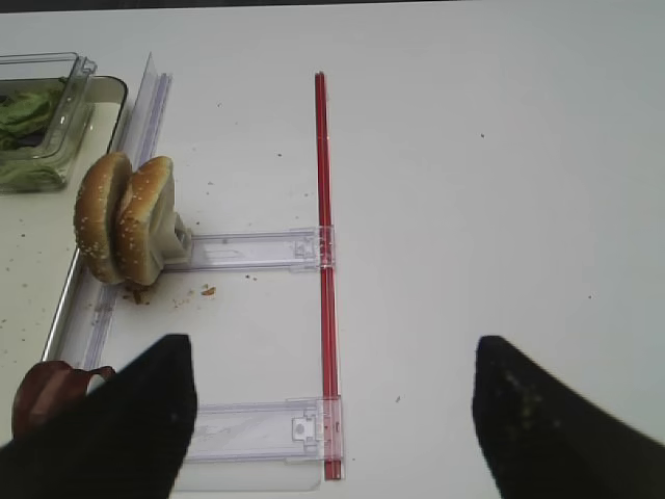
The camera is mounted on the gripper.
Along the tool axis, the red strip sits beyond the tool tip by 18 cm.
